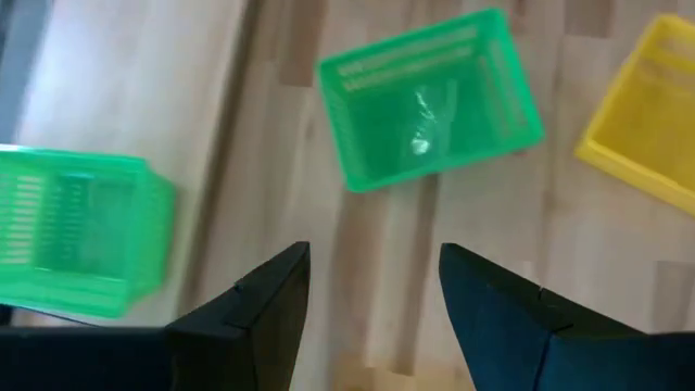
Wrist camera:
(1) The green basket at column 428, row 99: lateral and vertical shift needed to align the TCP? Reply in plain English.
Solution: Slide 2.4 in right and 1.2 in up.
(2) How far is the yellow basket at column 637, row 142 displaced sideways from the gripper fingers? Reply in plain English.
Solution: 9.3 in right to line up with the yellow basket at column 637, row 142.
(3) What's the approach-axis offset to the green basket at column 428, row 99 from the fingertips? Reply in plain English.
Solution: Still 9.5 in.
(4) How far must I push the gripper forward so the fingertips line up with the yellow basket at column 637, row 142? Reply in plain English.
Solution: About 7.9 in, forward only.
